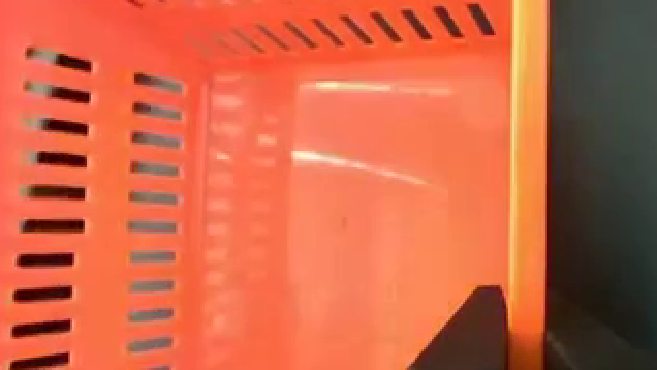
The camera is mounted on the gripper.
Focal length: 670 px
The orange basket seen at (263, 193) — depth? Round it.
Depth: 0.17 metres.

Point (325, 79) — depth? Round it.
Depth: 0.17 metres.

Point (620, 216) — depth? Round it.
Depth: 0.15 metres.

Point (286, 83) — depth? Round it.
Depth: 0.17 metres.

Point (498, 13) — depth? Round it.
Depth: 0.13 metres.

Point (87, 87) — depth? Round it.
Depth: 0.15 metres.

